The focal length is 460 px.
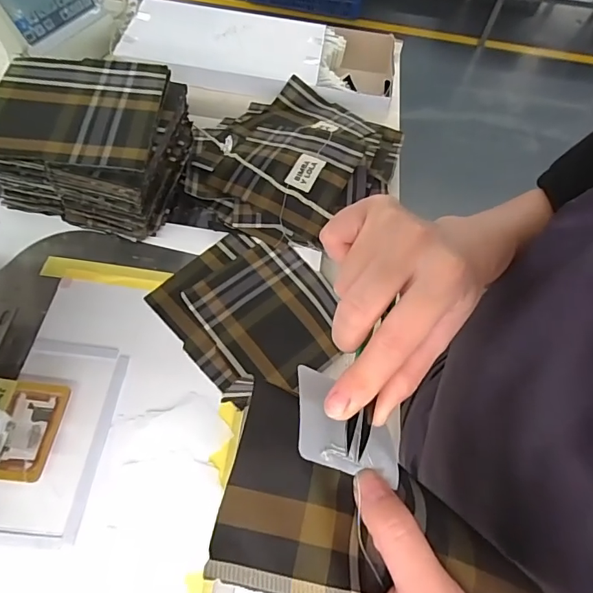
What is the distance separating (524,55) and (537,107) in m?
0.492

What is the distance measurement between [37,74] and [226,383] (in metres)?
0.386

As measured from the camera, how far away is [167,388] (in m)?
0.472

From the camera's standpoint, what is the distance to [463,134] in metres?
1.832

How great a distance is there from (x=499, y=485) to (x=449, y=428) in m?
0.052

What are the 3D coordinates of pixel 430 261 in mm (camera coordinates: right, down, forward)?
(60, -16, 203)

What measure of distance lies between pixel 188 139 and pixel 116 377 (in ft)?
0.950

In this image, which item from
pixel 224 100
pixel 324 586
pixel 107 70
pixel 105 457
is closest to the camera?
pixel 324 586

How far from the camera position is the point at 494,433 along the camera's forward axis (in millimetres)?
271

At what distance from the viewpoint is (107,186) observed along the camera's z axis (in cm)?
45.1

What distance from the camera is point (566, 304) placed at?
0.816 feet

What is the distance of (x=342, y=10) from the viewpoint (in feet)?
6.807

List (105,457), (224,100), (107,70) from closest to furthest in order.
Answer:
(105,457) → (107,70) → (224,100)

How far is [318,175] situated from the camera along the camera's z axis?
55.3 centimetres

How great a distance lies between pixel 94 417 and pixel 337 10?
2229 mm

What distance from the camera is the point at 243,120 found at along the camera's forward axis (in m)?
0.646

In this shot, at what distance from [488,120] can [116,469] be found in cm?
198.6

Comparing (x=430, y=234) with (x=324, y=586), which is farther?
(x=430, y=234)

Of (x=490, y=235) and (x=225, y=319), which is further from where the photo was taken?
(x=225, y=319)

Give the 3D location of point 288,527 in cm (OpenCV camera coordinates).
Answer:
(-0.3, 9.2, 19.6)

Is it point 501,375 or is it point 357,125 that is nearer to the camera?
point 501,375

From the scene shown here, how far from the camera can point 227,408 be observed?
46.7 cm

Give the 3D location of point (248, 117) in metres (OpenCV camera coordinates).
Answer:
(-0.070, -0.263, 0.648)
